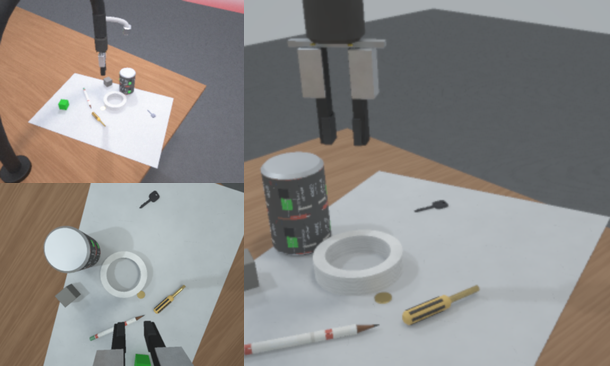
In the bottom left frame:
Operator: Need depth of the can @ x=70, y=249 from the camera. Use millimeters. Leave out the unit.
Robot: 221
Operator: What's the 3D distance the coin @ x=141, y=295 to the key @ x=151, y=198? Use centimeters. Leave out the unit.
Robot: 21.8
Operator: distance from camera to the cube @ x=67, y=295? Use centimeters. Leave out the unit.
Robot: 30.8
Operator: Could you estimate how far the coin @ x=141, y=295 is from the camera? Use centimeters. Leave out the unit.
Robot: 33.9
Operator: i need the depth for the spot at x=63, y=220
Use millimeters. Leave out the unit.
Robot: 323
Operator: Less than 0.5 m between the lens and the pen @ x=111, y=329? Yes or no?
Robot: yes
